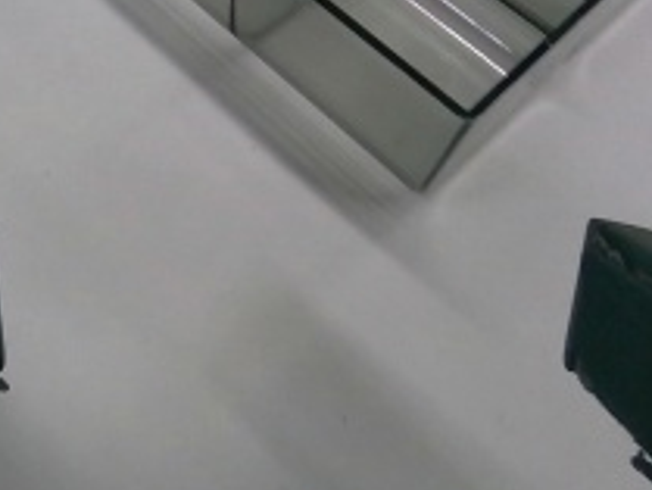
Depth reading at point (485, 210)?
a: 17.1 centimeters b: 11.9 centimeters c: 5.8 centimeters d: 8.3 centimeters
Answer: a
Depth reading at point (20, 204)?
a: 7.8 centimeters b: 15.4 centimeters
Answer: b
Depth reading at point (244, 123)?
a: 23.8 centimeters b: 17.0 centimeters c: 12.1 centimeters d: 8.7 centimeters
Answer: b
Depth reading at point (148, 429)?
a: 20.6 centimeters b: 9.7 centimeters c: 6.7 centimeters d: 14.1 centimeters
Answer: d
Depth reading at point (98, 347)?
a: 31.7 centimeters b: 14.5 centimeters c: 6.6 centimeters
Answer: b
